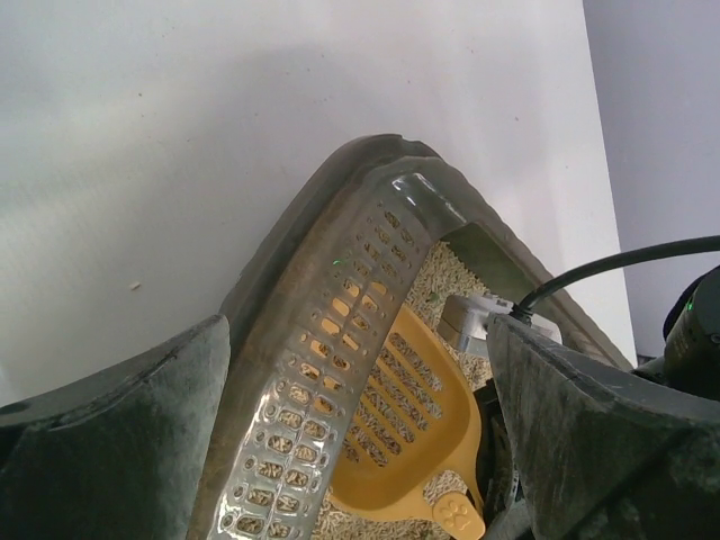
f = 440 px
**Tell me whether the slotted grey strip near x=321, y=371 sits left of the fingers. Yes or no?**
Yes

